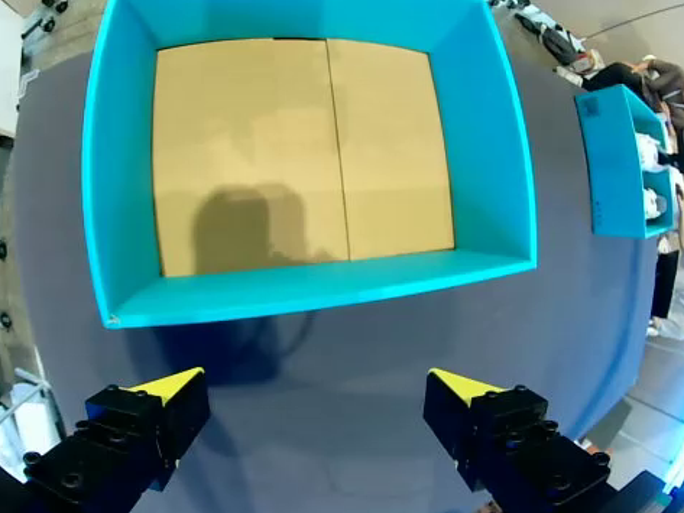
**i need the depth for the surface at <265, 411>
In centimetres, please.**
34.4 cm.

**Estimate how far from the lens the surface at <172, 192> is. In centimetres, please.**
28.8 cm.

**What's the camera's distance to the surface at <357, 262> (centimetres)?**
33.9 cm.

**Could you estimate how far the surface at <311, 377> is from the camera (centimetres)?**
35.5 cm.

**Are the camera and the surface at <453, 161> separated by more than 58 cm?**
No.

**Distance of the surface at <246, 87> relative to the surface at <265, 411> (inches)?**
15.4 in.

